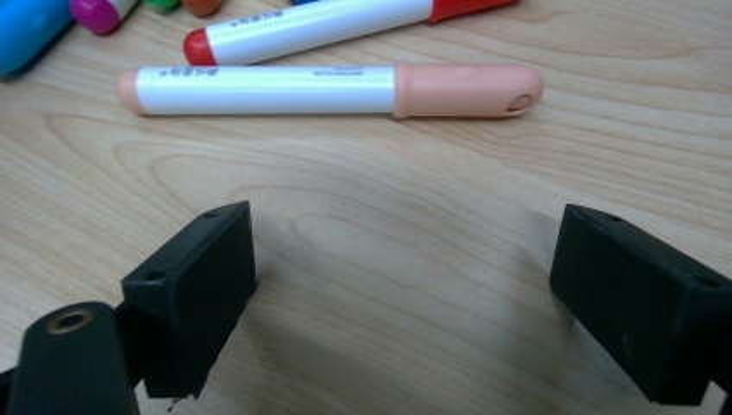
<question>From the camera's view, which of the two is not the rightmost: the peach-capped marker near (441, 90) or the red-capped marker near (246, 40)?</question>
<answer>The red-capped marker.</answer>
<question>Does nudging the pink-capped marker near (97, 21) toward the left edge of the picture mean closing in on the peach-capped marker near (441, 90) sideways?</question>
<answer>No.</answer>
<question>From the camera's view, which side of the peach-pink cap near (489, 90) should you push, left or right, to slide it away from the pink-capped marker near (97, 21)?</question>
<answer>Left.</answer>
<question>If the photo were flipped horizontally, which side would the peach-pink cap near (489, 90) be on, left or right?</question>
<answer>Left.</answer>
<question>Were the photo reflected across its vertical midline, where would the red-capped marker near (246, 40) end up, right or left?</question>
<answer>Right.</answer>
